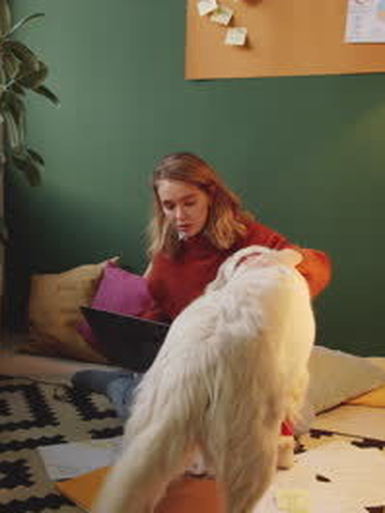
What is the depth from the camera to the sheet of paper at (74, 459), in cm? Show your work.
Edges: (38, 453), (120, 442)
Physical size parallel to the image plane ≈ 23.8 cm
Apparent size = √((120 - 38)² + (453 - 442)²) = 83 px
Focal length ≈ 680 px
Depth = focal length × physical size / apparent size = 680 × 23.8 / 83 = 195.0 cm
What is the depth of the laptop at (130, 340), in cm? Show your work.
Edges: (80, 309), (168, 328)
Physical size parallel to the image plane ≈ 23.1 cm
Apparent size = √((168 - 80)² + (328 - 309)²) = 90 px
Depth = focal length × physical size / apparent size = 680 × 23.1 / 90 = 174.5 cm
